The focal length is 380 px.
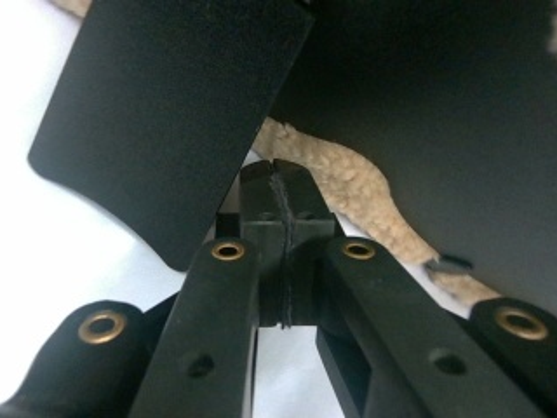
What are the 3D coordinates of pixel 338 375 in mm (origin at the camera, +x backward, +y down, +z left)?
(-78, 34, -12)

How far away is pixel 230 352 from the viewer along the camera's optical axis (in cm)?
5.5

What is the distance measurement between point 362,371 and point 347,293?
0.017m

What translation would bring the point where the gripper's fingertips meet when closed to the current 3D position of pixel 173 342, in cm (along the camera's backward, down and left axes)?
(5.2, 2.5, 1.1)

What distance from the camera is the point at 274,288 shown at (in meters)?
0.092

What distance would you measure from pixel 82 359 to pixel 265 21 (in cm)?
9.7

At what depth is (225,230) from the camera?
0.098m

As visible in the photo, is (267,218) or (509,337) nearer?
(509,337)

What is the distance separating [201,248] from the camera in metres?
0.080

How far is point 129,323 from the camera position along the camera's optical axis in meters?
0.062

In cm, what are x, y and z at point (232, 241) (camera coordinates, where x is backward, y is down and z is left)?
(-8.4, 0.7, 1.0)

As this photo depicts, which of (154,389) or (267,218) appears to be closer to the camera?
(154,389)

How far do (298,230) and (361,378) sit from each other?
33 mm

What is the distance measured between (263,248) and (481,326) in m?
0.045

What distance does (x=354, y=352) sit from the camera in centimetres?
7.9

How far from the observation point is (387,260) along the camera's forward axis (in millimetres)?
79

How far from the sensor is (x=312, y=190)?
0.339 feet

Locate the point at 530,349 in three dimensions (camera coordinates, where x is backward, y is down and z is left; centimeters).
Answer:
(-6.1, 2.1, -3.8)

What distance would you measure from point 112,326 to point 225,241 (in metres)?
0.029

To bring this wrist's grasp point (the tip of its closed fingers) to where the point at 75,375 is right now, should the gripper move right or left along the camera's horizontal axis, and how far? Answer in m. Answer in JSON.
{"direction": "left", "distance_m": 0.024}

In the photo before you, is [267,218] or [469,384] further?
[267,218]

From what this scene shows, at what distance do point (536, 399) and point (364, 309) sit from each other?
0.025 meters

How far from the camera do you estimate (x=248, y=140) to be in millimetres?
112

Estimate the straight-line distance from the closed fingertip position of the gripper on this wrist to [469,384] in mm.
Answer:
69
